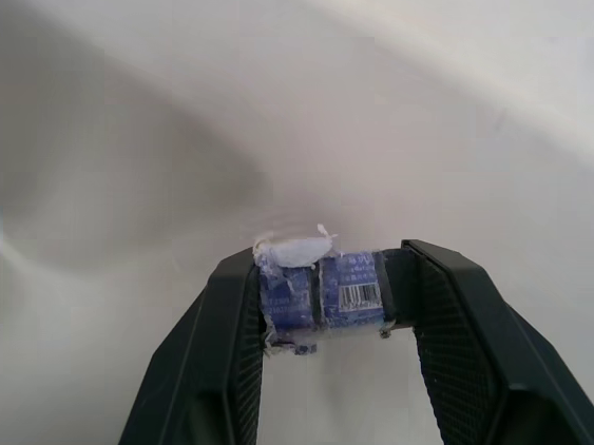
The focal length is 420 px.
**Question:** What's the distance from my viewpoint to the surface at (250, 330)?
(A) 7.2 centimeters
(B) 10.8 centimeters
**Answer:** A

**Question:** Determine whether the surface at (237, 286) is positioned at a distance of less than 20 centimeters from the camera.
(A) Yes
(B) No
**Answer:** A

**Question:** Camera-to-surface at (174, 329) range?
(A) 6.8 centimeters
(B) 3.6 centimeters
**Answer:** A

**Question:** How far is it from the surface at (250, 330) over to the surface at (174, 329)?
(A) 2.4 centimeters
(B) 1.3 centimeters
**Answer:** B

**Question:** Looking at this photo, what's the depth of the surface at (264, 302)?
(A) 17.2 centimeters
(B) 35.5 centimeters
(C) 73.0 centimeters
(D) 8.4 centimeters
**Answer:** D

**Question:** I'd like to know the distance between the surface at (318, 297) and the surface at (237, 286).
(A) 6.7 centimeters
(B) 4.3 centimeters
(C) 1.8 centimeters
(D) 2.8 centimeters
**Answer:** C

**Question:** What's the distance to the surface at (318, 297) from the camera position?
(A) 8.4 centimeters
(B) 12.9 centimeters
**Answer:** A

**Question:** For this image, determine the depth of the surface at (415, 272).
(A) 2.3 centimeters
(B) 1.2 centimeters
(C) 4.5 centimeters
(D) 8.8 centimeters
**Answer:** D

